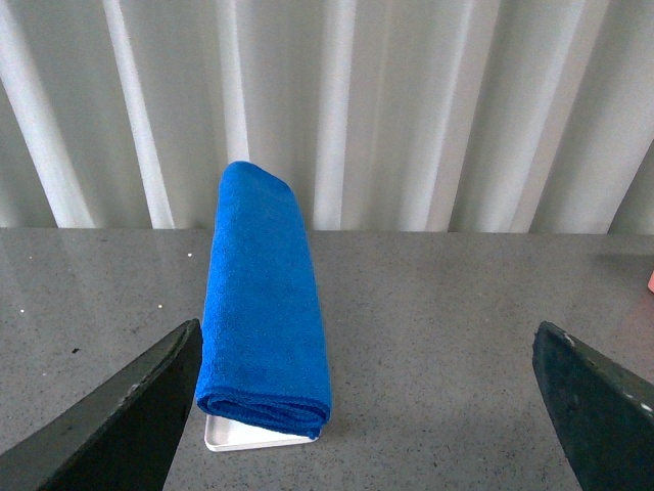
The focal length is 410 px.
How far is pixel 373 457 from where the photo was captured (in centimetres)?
36.8

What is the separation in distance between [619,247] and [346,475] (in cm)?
66.7

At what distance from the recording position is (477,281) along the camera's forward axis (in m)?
0.617

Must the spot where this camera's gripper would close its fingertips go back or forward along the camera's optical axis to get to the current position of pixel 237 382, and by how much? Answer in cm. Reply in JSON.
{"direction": "forward", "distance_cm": 15.9}

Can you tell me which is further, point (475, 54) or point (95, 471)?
point (475, 54)

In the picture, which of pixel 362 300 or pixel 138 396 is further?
pixel 362 300

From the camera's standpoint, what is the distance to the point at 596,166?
0.696 meters

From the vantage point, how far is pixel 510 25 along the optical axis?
57.7 cm

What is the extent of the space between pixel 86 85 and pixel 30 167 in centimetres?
18.7

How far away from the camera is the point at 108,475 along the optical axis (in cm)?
6.5

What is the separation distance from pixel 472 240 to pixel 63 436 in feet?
2.393

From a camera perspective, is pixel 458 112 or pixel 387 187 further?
pixel 387 187

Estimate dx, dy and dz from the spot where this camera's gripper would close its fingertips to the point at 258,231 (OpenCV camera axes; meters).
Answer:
(-0.077, -0.041, 0.301)

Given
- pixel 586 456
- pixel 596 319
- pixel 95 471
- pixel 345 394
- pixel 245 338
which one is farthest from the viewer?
pixel 596 319

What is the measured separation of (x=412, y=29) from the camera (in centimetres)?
58.0

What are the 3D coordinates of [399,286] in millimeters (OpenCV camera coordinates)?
(105, 51, 597)

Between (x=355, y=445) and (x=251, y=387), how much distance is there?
0.539 feet

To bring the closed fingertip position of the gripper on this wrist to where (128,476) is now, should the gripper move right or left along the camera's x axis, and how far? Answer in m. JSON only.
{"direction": "left", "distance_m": 0.044}

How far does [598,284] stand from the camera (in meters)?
0.626

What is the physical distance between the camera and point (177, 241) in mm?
675

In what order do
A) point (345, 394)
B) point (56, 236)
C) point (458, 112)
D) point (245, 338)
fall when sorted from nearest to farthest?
1. point (245, 338)
2. point (345, 394)
3. point (458, 112)
4. point (56, 236)

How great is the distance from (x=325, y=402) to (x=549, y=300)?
1.441ft

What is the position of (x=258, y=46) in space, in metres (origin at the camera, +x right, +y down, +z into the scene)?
(-0.093, -0.277, 0.548)

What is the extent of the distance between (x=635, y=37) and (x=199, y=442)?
775mm

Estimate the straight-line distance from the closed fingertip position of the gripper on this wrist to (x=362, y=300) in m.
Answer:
0.469

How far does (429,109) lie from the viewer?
63.3 cm

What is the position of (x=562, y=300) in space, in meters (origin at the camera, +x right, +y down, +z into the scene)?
(0.341, 0.070, 0.586)
